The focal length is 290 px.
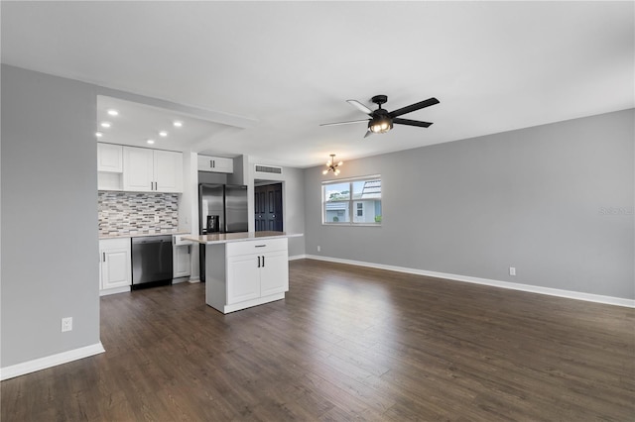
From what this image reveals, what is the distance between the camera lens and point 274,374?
7.43 ft

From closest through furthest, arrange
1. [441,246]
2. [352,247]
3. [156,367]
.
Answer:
[156,367] < [441,246] < [352,247]

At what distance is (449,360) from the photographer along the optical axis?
2447 millimetres

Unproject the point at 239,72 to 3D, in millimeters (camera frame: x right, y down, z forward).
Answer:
(-691, -1229, 2592)

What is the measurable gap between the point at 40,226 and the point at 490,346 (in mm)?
4097

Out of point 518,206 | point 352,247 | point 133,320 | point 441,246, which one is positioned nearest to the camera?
point 133,320

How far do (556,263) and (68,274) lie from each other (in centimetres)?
588

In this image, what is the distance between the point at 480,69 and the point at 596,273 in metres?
3.37

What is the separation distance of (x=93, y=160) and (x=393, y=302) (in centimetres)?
380

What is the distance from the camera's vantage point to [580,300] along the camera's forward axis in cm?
396

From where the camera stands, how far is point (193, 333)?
307cm

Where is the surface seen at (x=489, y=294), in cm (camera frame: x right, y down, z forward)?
(254, 124, 431)

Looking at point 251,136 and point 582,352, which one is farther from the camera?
point 251,136

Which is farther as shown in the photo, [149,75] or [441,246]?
[441,246]

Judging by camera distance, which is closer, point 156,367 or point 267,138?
point 156,367

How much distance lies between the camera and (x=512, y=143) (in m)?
4.59

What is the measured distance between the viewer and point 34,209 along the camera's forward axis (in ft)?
8.00

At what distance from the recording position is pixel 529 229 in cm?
445

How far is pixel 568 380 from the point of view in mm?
2137

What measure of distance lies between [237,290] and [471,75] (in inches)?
138

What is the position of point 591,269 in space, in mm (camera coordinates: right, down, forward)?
(3700, 796, 3938)

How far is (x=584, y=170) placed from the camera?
3.99 meters

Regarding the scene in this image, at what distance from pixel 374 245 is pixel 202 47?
205 inches
